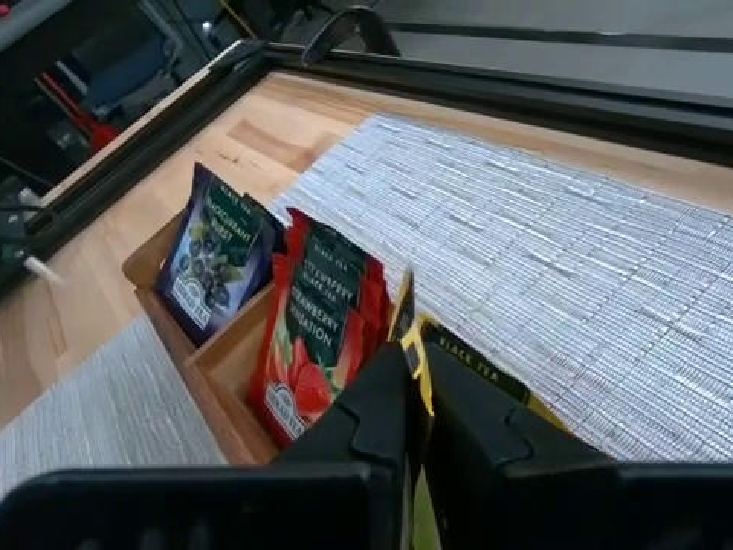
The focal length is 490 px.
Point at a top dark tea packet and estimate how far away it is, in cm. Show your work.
Location: (216, 269)
Edge pixels: (194, 339), (241, 197)
Span in pixels = √((241 - 194)² + (339 - 197)²) = 150 px
Actual span ≈ 7.3 cm
Depth = focal length × actual span / span in pixels = 490 × 7.3 / 150 = 23.8 cm
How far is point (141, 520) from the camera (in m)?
0.034
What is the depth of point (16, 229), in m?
0.487
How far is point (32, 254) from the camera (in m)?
0.475
